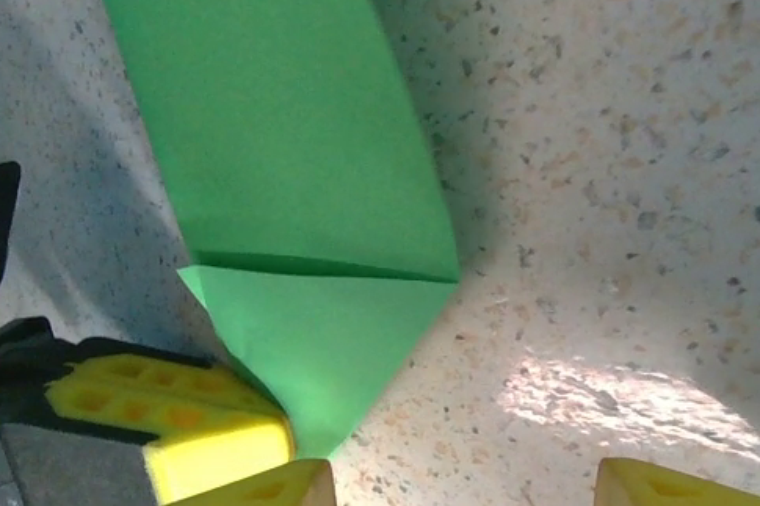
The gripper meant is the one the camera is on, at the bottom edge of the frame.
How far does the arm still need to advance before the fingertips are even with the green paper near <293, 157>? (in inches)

The green paper near <293, 157> is 2.4 in ahead.

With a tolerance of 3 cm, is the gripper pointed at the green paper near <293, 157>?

no

